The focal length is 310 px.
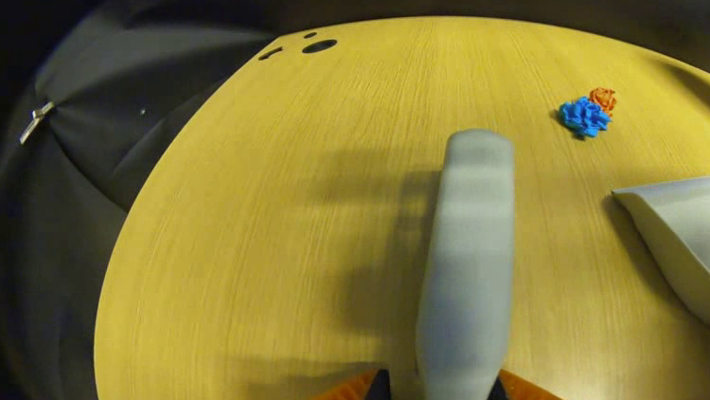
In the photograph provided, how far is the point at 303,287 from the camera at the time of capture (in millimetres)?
176

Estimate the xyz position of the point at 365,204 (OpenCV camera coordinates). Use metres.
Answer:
(0.007, 0.003, 0.204)

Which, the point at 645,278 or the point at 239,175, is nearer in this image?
the point at 645,278

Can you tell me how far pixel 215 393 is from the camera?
0.473 feet

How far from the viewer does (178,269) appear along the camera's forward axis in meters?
0.21

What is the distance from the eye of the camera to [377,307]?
0.16 metres

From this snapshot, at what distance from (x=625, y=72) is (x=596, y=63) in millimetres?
44

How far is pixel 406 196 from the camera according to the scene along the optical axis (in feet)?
0.65

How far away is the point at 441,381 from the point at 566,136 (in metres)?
0.23

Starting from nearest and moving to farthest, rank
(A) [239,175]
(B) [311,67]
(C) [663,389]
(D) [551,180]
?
(C) [663,389]
(D) [551,180]
(A) [239,175]
(B) [311,67]

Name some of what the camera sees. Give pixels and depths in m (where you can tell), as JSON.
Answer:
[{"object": "small white broom", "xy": [465, 259]}, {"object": "trash", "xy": [586, 115], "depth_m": 0.194}]

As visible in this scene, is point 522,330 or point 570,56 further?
point 570,56

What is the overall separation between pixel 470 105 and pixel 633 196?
0.16m

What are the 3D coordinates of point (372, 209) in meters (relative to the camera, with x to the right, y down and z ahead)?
(0.011, 0.007, 0.200)

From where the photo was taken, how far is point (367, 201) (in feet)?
0.67

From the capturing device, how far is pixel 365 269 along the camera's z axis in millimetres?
173

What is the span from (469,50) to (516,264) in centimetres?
31.5

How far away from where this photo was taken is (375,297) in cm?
16.1
